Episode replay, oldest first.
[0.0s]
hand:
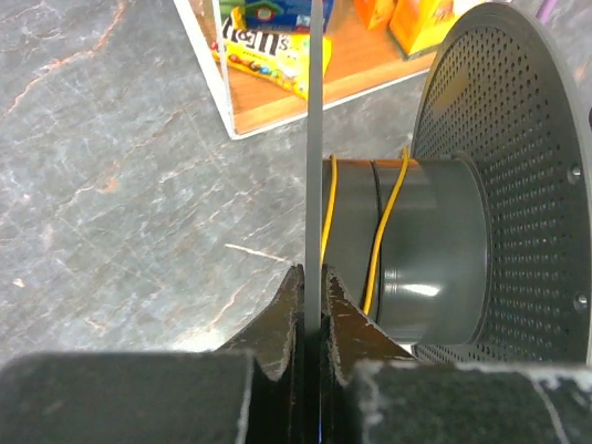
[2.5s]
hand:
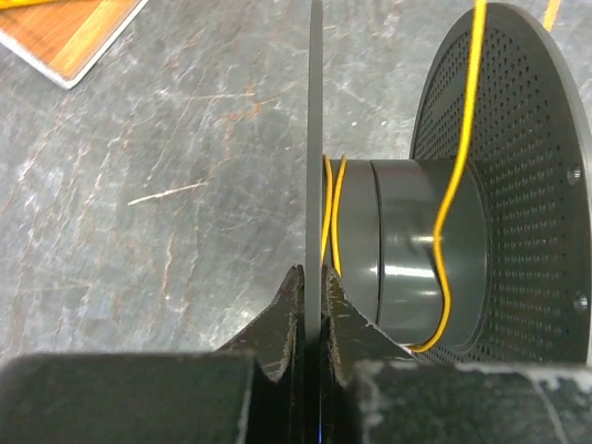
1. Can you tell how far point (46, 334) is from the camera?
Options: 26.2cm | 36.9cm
36.9cm
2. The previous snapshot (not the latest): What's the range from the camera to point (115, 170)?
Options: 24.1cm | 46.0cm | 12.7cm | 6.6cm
46.0cm
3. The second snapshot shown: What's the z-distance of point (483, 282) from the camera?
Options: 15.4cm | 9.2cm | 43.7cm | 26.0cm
15.4cm
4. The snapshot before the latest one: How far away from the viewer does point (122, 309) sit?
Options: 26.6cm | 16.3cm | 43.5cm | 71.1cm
43.5cm
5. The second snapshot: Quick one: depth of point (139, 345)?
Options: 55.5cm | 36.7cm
36.7cm
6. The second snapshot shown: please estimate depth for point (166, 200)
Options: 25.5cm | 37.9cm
37.9cm
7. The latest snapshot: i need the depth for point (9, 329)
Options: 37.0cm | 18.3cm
37.0cm
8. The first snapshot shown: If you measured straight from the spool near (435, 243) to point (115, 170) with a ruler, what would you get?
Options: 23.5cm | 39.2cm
39.2cm
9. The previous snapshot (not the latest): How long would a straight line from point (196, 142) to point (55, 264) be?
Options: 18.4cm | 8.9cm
18.4cm
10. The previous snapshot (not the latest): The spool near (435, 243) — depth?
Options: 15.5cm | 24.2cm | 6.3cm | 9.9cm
15.5cm
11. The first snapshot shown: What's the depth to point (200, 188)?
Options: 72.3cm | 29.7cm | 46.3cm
46.3cm
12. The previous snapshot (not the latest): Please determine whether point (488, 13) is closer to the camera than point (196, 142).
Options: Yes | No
Yes
